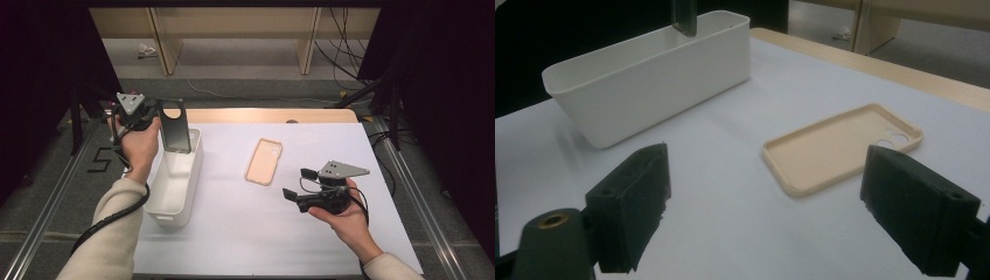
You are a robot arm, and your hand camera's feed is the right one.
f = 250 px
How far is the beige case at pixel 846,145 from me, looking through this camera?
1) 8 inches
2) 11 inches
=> 2)
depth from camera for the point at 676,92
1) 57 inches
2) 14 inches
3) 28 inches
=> 2)
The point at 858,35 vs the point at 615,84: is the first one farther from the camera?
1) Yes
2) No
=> 1)
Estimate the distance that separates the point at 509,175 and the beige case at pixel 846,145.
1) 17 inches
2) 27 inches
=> 1)
